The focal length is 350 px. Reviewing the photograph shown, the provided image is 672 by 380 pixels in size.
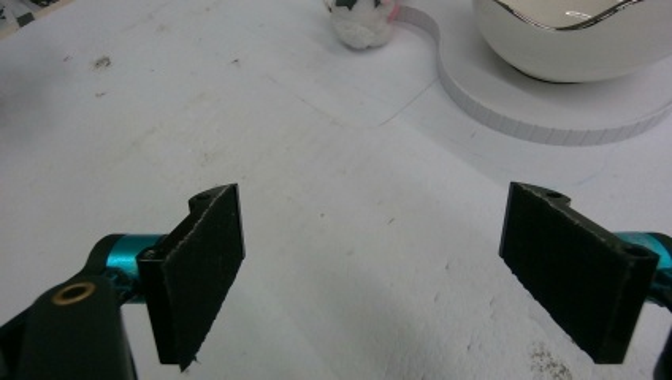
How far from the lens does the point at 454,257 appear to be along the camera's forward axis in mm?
198

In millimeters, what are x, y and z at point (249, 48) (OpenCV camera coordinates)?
(-83, -137, 333)

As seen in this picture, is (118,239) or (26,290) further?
(26,290)

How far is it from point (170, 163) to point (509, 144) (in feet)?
0.813

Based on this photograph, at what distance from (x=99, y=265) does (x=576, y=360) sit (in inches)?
7.84

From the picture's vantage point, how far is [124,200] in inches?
9.91

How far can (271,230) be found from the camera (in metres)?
0.221

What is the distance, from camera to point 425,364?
0.559ft

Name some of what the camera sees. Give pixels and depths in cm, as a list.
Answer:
- bowl [572, 32]: 18.2 cm

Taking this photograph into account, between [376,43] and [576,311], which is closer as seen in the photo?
[576,311]

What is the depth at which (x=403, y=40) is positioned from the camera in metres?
0.309

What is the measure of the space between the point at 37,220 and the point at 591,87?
1.339 feet

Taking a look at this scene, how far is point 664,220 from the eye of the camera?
0.632ft

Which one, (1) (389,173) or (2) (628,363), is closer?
(2) (628,363)

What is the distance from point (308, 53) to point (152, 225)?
0.647ft

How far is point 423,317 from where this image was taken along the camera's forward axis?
0.598 feet

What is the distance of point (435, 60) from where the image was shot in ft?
0.948

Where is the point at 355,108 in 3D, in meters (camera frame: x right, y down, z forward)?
(0.016, -0.064, 0.271)
